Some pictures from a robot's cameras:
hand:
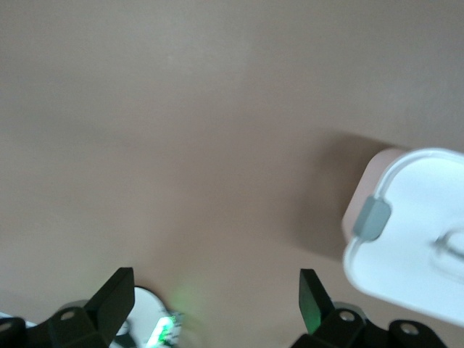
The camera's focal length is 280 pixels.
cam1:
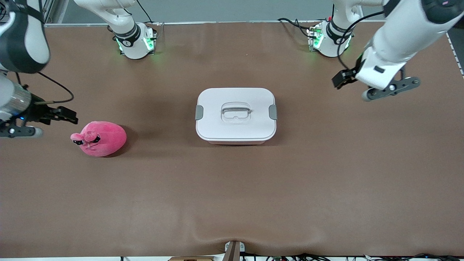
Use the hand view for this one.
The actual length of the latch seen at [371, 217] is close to 69 mm.
